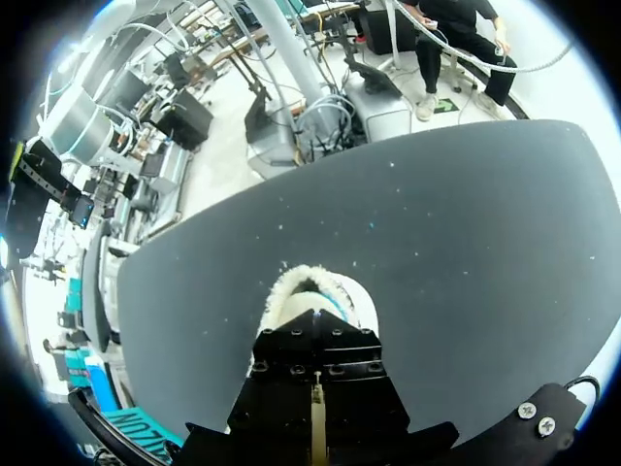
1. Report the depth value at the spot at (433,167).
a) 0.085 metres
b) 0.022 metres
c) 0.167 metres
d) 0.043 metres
c
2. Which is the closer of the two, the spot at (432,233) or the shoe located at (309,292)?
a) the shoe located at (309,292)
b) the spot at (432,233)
a
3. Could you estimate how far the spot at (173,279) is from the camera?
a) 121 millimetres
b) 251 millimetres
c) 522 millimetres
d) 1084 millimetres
b
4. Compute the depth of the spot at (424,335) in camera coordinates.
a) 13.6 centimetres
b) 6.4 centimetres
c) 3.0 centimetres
a
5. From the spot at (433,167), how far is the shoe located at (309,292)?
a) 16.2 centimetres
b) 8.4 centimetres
a
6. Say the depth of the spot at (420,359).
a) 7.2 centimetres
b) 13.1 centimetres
b
